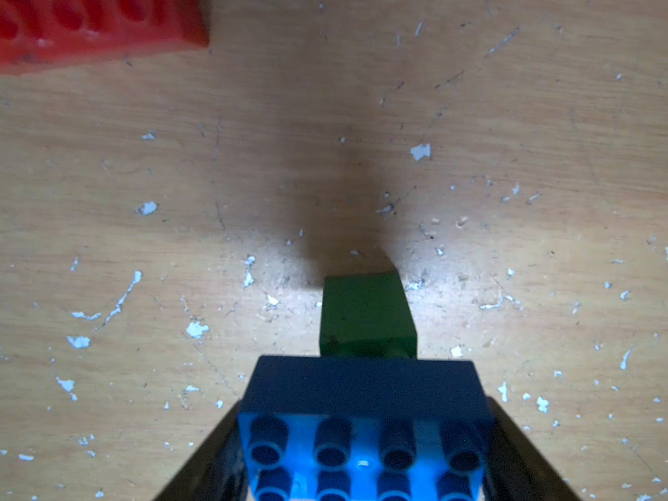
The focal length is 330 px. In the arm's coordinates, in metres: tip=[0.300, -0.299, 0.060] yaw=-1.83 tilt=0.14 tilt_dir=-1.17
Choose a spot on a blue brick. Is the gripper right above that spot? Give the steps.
Blue brick: pixel (357, 429)
Going straight down, the gripper lands at: (357, 413)
Gap right in the picture ≈ -0.002 m
Gap up in the picture ≈ 0.010 m, after correcting for the viewing angle (in raw pixels, the point is below the landing spot)
Picture right, in the arm's axes = (cos(yaw), sin(yaw)) = (cos(-1.83), sin(-1.83)) = (-0.256, -0.967)
Picture up, in the arm's axes = (-sin(yaw), cos(yaw)) = (0.967, -0.256)
Move = gap right × picture right + gap up × picture up = -0.002 × (-0.256, -0.967) + 0.010 × (0.967, -0.256) = (0.010, -0.001) m
Target = tip + move = (0.300, -0.299) + (0.010, -0.001) = (0.310, -0.300) m
Distance to move = √(0.010² + (-0.001)²) = 0.010 m
Lined up (within 0.02 m)? 0.010 < 0.02, so yes
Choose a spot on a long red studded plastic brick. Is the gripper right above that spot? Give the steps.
Long red studded plastic brick: pixel (24, 2)
Going straight down, the gripper lands at: (357, 413)
Gap right in the picture ≈ -0.080 m
Gap up in the picture ≈ 0.102 m
Picture right, in the arm's axes = (cos(yaw), sin(yaw)) = (cos(-1.83), sin(-1.83)) = (-0.256, -0.967)
Picture up, in the arm's axes = (-sin(yaw), cos(yaw)) = (0.967, -0.256)
Move = gap right × picture right + gap up × picture up = -0.080 × (-0.256, -0.967) + 0.102 × (0.967, -0.256) = (0.119, 0.051) m
Target = tip + move = (0.300, -0.299) + (0.119, 0.051) = (0.419, -0.248) m
Distance to move = √(0.119² + 0.051²) = 0.129 m
Lined up (within 0.02 m)? 0.129 ≥ 0.02, so no
